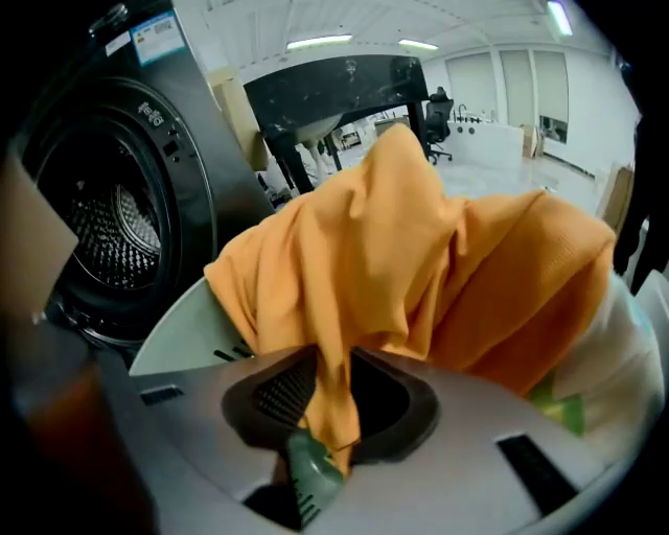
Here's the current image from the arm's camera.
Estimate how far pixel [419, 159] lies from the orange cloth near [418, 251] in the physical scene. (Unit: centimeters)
6.6 cm

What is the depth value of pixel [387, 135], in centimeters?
9.5 cm

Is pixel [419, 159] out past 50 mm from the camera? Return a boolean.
True

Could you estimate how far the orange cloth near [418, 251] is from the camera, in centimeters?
8.9 cm

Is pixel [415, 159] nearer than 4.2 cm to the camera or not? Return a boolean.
False

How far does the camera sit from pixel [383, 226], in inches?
3.6 in

